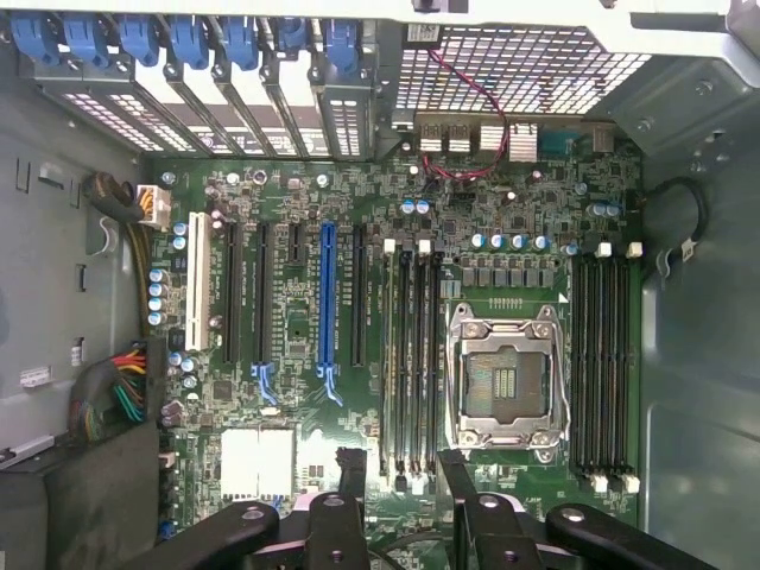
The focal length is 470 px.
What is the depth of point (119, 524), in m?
0.234
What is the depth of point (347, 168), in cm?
30.7
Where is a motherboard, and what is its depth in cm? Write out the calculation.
Location: (384, 309)
Opposite edges: (171, 352), (638, 338)
Size in the image = √((638 − 171)² + (352 − 338)²) = 467 px
Physical size ≈ 30.4 cm
Depth = focal length × physical size ÷ size in the image = 470 × 30.4 ÷ 467 = 30.6 cm
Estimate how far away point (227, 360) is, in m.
0.293
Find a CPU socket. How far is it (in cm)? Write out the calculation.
Location: (505, 362)
Opposite edges: (506, 448), (509, 319)
Size in the image = √((509 − 506)² + (448 − 319)²) = 129 px
Physical size ≈ 8.3 cm
Depth = focal length × physical size ÷ size in the image = 470 × 8.3 ÷ 129 = 30.2 cm
